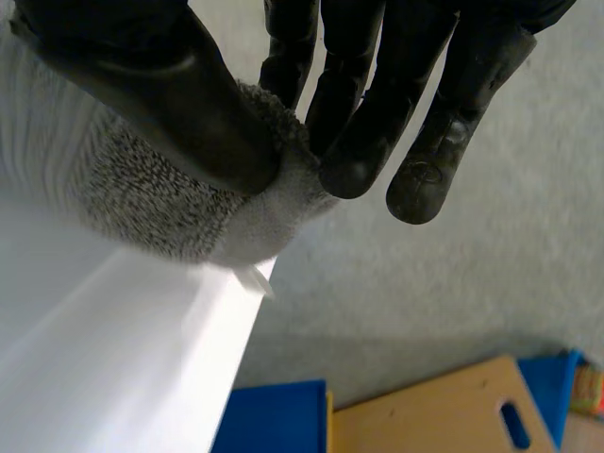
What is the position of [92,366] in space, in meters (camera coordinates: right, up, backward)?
(-0.115, -0.080, -0.205)

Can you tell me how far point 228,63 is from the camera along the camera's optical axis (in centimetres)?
59.5

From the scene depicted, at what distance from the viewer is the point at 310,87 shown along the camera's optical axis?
59.2cm

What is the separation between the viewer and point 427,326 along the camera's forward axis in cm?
78.2

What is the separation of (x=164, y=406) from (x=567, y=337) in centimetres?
81.9

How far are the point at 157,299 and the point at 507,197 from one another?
0.59 m

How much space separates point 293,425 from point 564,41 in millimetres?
870

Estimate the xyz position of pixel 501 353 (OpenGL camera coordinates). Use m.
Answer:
(0.434, -0.278, -0.788)

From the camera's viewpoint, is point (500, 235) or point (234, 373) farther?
point (500, 235)

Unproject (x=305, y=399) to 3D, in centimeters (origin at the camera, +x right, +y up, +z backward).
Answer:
(1.6, -41.8, -87.8)

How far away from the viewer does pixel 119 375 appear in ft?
0.71

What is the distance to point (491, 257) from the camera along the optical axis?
687mm

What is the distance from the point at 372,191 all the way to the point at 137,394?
517 mm

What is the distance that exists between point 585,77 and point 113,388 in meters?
0.68

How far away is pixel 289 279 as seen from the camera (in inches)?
30.55

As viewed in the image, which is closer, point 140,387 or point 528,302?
point 140,387

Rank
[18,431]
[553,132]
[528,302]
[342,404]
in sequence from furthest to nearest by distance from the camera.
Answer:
[342,404], [528,302], [553,132], [18,431]

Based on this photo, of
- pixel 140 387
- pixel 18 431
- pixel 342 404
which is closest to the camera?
pixel 18 431

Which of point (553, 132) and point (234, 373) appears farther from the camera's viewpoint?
point (553, 132)

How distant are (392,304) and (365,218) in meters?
0.21

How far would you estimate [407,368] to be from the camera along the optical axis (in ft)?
2.78

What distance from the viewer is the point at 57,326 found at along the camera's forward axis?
0.20 meters

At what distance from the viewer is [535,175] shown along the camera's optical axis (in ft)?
1.99
